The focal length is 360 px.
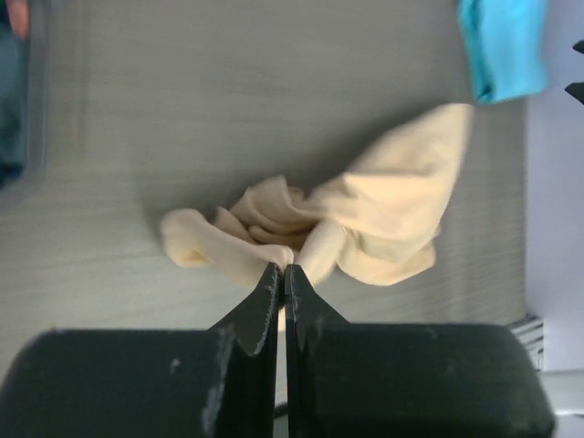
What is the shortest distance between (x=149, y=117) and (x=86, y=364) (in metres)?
0.412

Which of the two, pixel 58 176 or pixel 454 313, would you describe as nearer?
pixel 58 176

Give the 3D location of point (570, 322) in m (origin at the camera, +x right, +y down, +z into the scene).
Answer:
(0.598, 0.219, 0.762)

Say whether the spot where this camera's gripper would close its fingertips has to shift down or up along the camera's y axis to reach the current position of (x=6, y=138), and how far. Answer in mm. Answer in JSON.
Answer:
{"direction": "up", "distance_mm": 88}

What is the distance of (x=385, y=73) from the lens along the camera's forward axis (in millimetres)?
551

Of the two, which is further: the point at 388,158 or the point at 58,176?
the point at 388,158

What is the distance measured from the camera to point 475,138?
0.662 m

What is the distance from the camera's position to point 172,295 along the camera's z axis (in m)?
0.420

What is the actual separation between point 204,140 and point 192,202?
0.075m

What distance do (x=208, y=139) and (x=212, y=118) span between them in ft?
0.084

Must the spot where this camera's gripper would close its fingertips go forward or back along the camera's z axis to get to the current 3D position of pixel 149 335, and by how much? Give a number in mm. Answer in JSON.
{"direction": "back", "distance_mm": 116}

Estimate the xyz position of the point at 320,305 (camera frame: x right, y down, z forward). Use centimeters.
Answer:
(0.7, 2.2, 9.4)

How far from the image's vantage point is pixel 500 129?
696 millimetres

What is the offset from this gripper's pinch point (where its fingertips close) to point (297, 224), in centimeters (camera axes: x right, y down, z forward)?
(0.9, -1.5, 25.5)

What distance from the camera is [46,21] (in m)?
0.347

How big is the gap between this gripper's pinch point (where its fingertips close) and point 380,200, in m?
0.295

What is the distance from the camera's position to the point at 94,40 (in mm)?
367

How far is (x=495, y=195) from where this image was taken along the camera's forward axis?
0.700m

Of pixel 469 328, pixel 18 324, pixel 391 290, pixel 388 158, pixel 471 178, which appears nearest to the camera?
pixel 469 328

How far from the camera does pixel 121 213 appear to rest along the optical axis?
38.9 centimetres

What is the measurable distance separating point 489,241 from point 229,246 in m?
0.581

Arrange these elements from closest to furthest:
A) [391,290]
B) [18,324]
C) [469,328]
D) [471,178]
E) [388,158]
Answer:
[469,328], [18,324], [388,158], [391,290], [471,178]

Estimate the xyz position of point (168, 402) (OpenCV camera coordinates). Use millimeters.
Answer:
(-10, 15, 29)

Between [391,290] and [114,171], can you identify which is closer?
[114,171]

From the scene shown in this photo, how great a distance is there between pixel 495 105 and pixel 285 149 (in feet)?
1.536

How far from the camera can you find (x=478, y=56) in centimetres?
64.2

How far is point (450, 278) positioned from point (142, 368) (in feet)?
2.280
